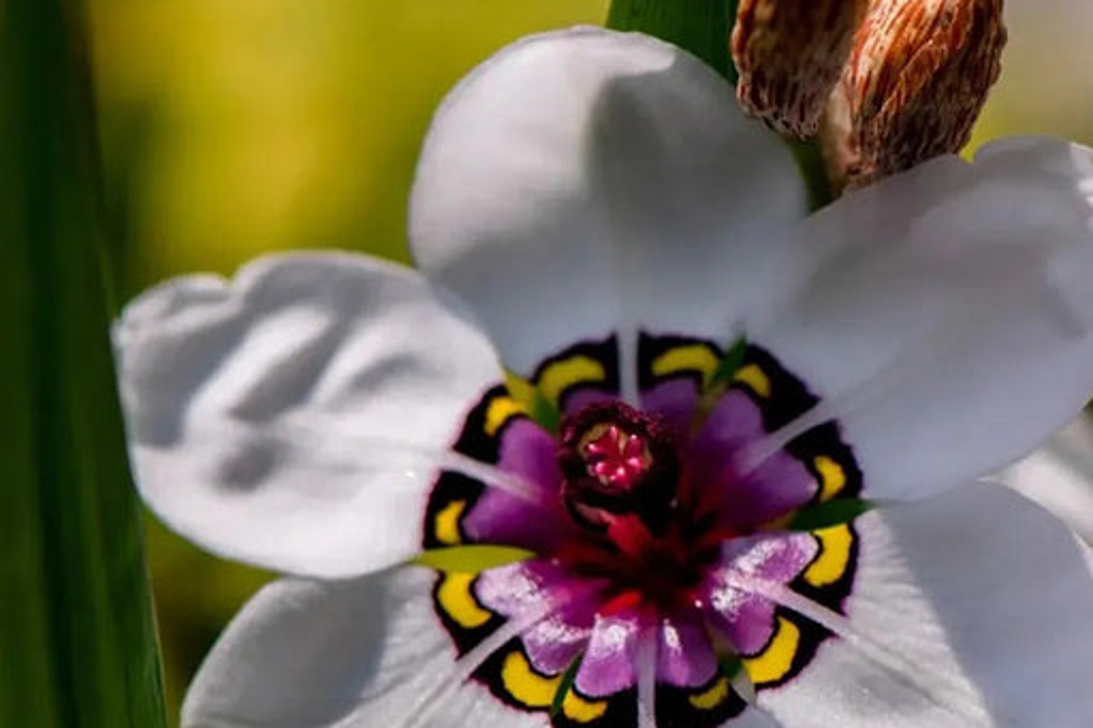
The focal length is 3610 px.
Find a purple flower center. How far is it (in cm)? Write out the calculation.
Position in the image: (643, 536)
Edges: (455, 635), (840, 434)
Apparent size = sqrt((840 - 455)^2 + (635 - 434)^2) = 434 px
Real size: about 2.2 cm
Distance from the camera = focal length * real size / apparent size = 3610 * 2.2 / 434 = 18.3 cm
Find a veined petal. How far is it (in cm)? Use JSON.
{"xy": [978, 688], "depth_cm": 17.5}
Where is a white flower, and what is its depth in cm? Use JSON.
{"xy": [639, 543], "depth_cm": 18.3}
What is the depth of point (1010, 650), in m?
0.174
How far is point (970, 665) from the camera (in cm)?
17.5
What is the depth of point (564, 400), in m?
0.186
